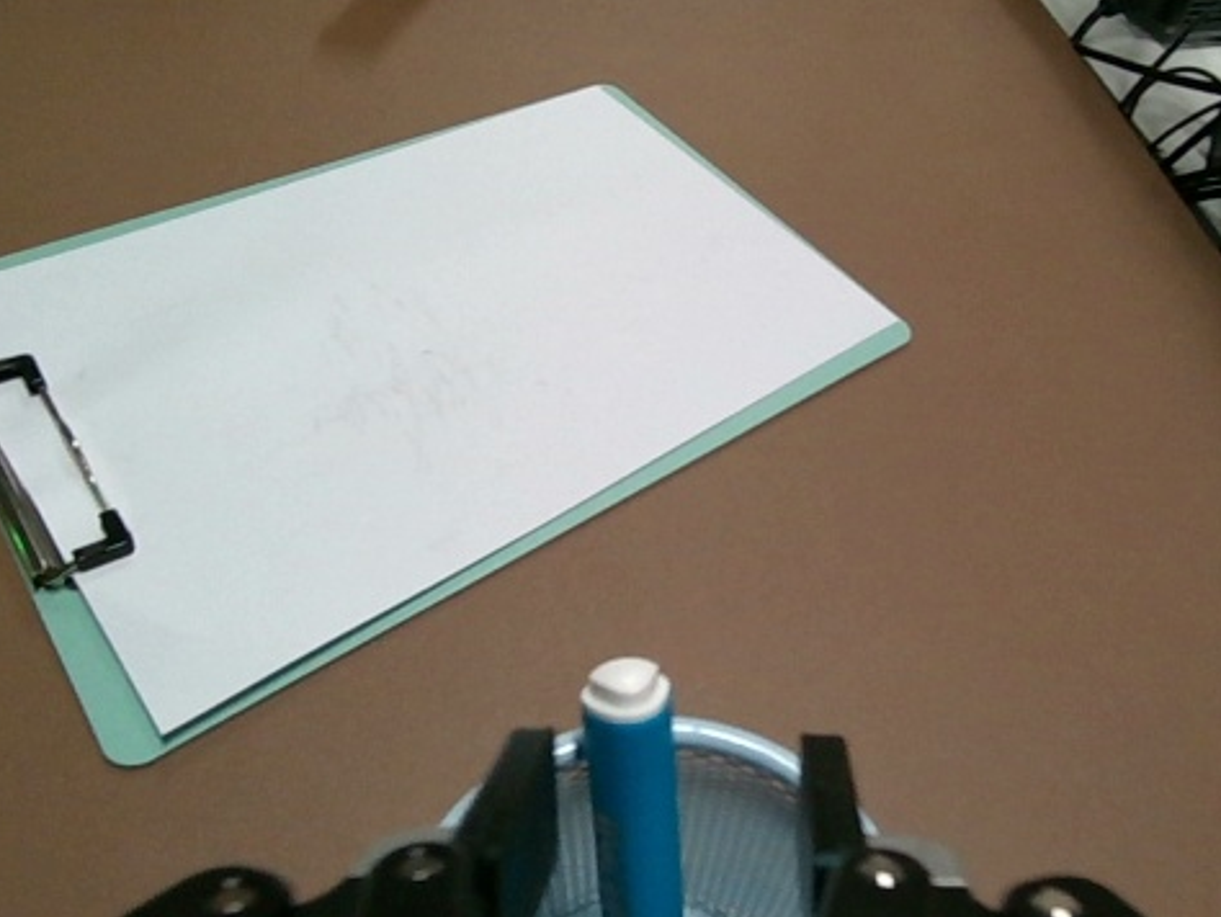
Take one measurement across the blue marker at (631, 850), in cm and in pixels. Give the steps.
Real span ≈ 1.3 cm
Opposite edges: (598, 853), (678, 848)
Span in pixels = sqrt((678 - 598)^2 + (853 - 848)^2) = 80 px
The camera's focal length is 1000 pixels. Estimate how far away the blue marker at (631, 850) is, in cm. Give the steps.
Distance from the camera = focal length * real span / span in pixels = 1000 * 1.3 / 80 = 16.2 cm
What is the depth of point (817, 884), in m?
0.121
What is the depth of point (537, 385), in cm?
36.3
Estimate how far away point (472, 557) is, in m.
0.311
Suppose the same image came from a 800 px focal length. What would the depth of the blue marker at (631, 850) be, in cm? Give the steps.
Distance from the camera = focal length * real span / span in pixels = 800 * 1.3 / 80 = 13.0 cm
